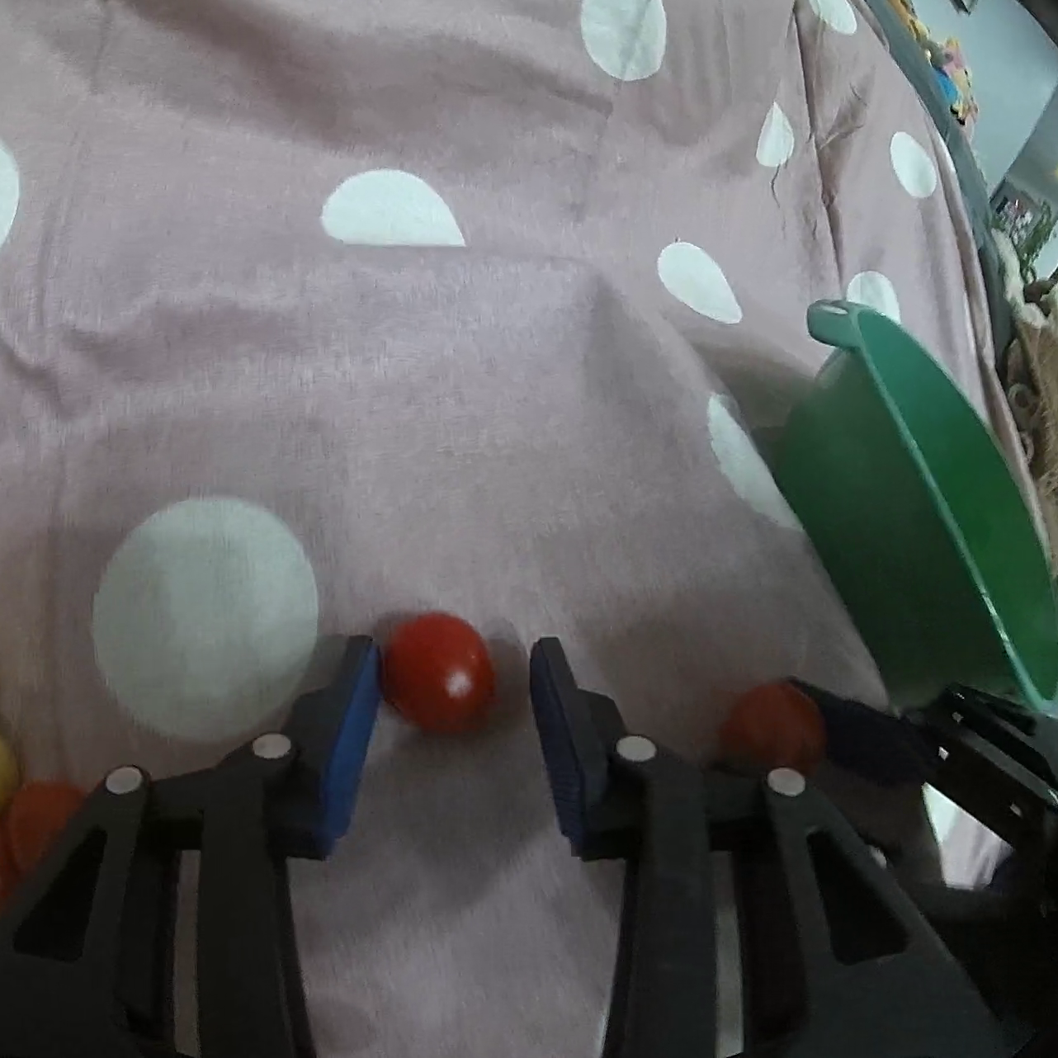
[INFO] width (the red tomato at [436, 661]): 2.6 cm
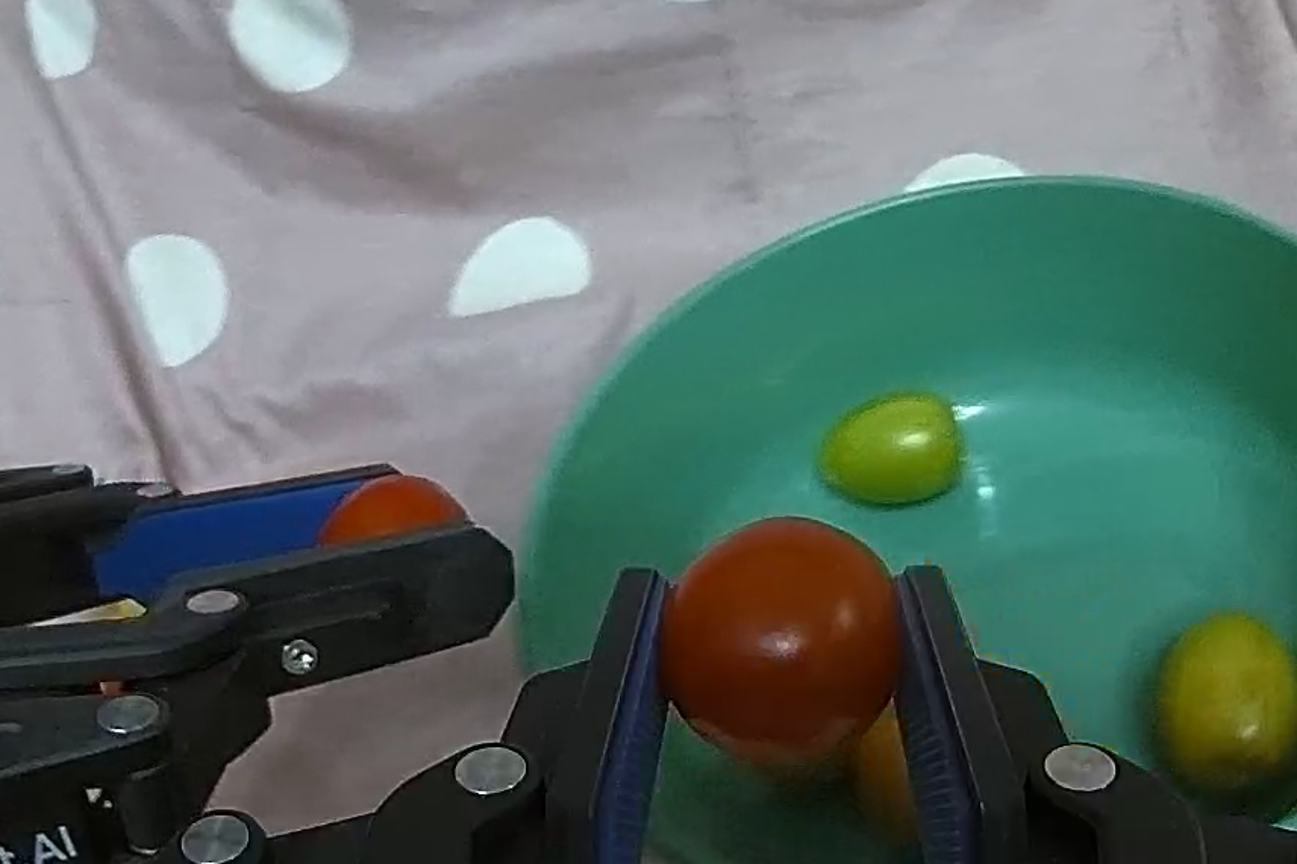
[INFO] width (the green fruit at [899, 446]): 4.3 cm
